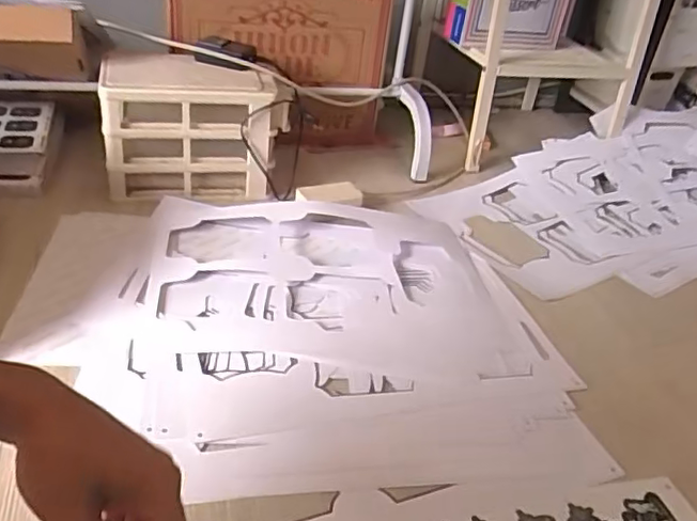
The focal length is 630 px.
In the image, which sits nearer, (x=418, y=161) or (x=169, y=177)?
(x=169, y=177)

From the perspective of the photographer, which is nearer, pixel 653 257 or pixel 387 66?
pixel 653 257

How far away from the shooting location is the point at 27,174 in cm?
98.1

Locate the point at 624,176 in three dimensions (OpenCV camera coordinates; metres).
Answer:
(0.533, -0.162, 1.219)

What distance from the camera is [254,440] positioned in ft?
2.139

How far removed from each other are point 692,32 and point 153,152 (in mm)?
1092

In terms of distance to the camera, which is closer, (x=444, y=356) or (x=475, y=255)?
(x=444, y=356)

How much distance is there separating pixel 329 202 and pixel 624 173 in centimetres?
60.4

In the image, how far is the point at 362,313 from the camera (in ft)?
2.744

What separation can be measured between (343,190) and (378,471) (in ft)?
1.702

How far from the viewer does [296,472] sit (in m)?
0.631

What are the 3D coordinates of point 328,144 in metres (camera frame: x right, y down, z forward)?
(-0.040, -0.236, 1.288)

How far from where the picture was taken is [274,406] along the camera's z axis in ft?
2.276

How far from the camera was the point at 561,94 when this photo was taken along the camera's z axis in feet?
4.989

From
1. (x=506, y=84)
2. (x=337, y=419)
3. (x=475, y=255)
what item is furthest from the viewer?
(x=506, y=84)

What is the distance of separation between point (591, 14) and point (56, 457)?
1.422 meters

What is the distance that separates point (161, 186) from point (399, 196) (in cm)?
40.4

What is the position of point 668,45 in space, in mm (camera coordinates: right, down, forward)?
(657, -442, 1296)

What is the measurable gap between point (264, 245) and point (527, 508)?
51.8 cm

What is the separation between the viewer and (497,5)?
1139mm

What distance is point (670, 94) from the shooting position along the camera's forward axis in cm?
139.4

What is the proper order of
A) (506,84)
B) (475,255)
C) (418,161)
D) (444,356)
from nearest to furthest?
(444,356), (475,255), (418,161), (506,84)

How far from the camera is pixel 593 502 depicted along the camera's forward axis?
25.10 inches
